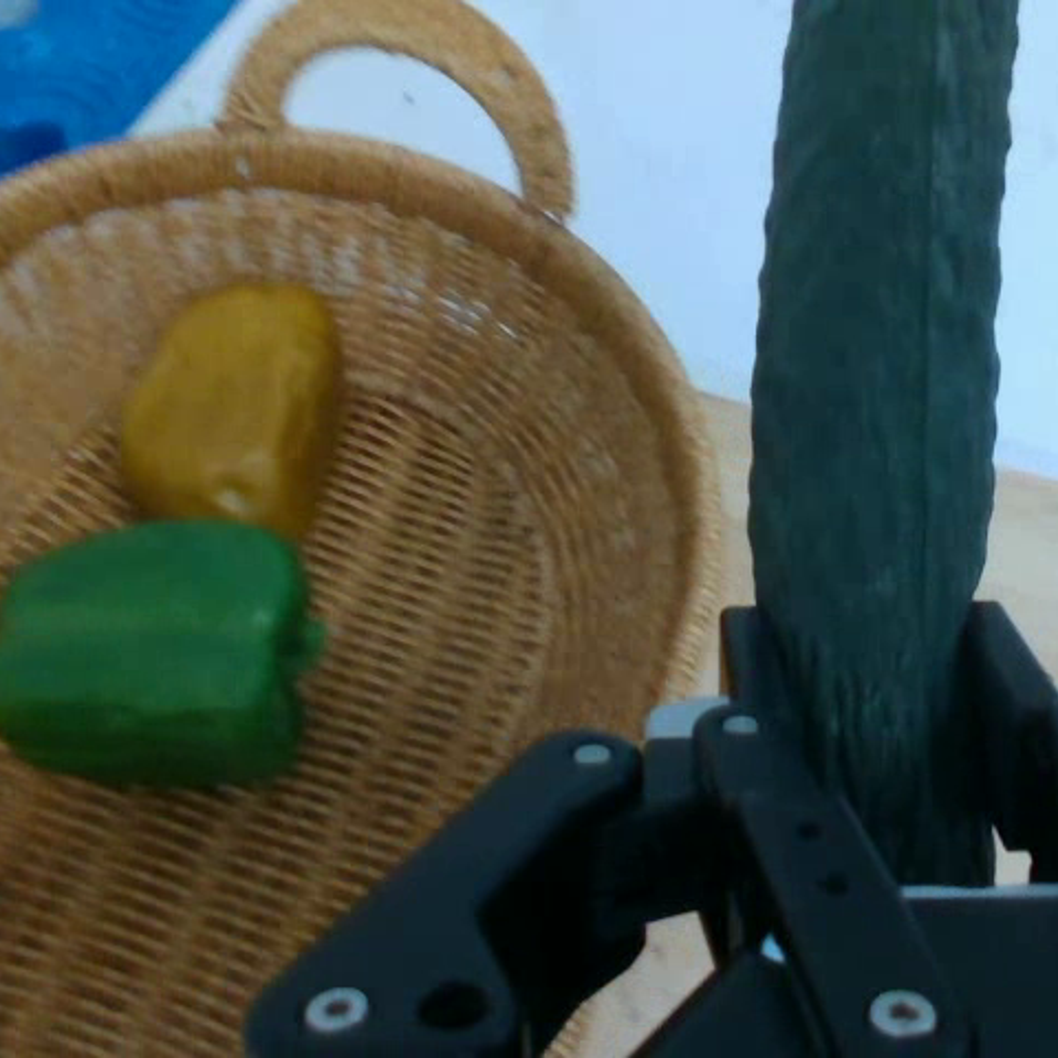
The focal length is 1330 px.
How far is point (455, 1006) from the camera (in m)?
0.10
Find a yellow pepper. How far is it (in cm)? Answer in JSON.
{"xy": [232, 424], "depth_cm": 38.3}
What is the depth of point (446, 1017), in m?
0.10
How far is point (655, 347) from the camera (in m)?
0.38
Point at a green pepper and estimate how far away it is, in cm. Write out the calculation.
Location: (153, 649)
Opposite edges: (149, 523), (149, 783)
Size in the image = 783 − 523 = 260 px
True size ≈ 7.1 cm
Distance from the camera = focal length × true size ÷ size in the image = 1330 × 7.1 ÷ 260 = 36.3 cm
